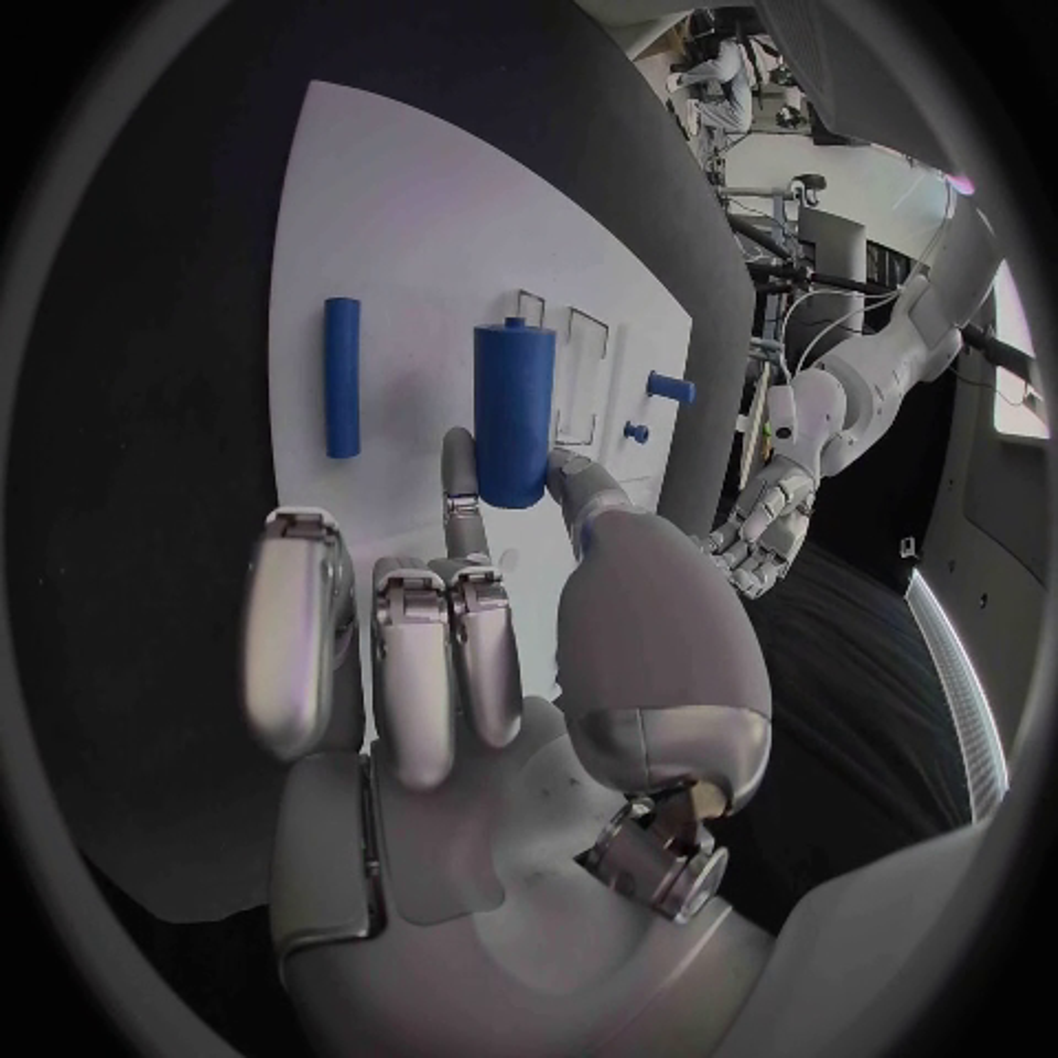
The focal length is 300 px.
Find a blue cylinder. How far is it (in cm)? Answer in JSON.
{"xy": [340, 314], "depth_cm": 8.5}
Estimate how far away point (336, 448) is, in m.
0.101
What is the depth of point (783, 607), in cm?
105.1
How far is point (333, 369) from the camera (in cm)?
9.1
